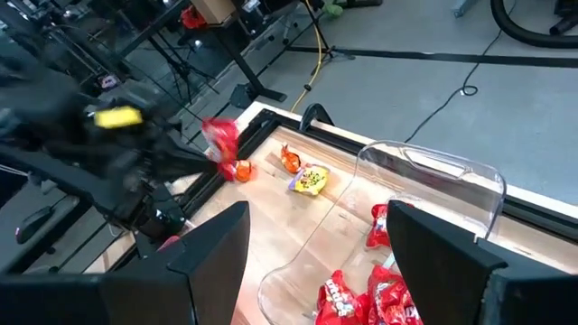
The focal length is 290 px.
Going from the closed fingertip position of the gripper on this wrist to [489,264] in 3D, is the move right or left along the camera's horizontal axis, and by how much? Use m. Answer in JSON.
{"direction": "right", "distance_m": 0.030}

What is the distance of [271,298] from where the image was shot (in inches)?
17.22

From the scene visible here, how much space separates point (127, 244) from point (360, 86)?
1.823 meters

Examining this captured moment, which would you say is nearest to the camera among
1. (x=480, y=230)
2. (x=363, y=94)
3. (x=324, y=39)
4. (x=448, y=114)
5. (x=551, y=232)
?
(x=551, y=232)

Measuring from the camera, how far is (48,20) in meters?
0.941

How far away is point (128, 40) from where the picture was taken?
10.170 ft

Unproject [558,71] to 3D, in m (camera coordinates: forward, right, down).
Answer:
(1.430, 1.297, -0.446)

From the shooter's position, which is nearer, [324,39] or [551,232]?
[551,232]

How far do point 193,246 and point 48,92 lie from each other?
0.349m

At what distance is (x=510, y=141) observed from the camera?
52.15 inches

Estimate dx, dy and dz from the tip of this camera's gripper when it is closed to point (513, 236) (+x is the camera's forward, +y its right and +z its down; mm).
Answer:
(224, 240, 66)

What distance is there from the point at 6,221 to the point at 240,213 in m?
1.451

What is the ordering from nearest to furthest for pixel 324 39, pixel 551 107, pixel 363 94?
1. pixel 551 107
2. pixel 363 94
3. pixel 324 39

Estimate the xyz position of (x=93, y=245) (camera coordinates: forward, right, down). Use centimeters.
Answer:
(249.0, -172.7, 70.9)

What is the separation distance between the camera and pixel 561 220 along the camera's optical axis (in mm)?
310

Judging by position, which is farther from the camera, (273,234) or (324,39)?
(324,39)

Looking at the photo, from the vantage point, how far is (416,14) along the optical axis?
2.381 metres

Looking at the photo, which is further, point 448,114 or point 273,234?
point 448,114

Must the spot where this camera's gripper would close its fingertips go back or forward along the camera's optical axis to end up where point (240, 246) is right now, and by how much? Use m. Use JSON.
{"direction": "back", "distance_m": 0.018}

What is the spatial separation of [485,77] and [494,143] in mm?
492

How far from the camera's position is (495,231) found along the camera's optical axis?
1.135 feet

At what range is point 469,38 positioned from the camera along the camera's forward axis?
1.897 m

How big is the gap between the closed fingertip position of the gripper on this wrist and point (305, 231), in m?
0.386

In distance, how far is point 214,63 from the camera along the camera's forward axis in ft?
11.526

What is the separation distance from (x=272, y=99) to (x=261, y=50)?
1218 millimetres

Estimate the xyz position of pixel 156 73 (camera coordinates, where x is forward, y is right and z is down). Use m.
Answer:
(3.421, -1.622, -1.044)
